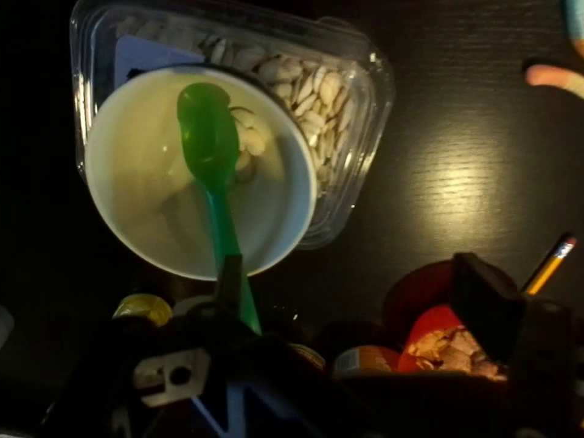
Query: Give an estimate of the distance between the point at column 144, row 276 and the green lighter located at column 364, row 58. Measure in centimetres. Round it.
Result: can't see any green lighter
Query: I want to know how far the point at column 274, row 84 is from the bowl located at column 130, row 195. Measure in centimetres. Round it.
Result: 11 cm
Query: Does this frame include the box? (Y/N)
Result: Y
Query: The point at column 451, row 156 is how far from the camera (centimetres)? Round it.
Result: 33 cm
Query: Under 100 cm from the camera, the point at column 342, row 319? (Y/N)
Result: Y
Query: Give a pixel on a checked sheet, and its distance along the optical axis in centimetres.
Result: checked sheet not found
